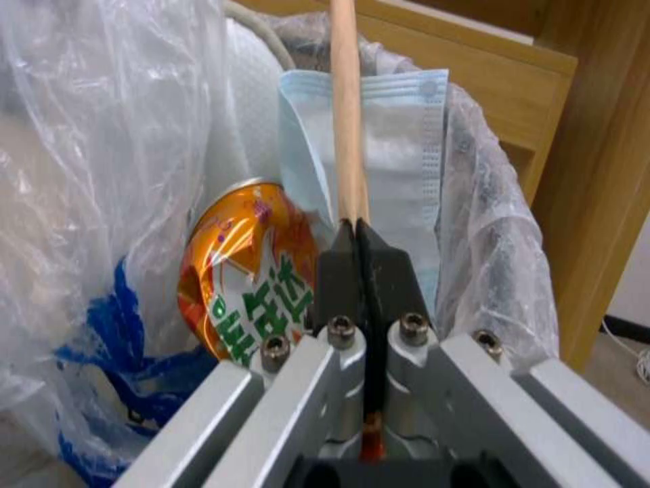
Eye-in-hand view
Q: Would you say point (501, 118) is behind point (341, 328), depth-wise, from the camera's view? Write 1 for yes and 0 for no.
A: 1
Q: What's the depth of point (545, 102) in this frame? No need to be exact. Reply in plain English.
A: Approximately 17 inches.
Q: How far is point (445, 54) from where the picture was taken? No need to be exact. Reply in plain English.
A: Somewhere near 16 inches.
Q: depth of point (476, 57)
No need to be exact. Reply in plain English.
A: Approximately 16 inches.
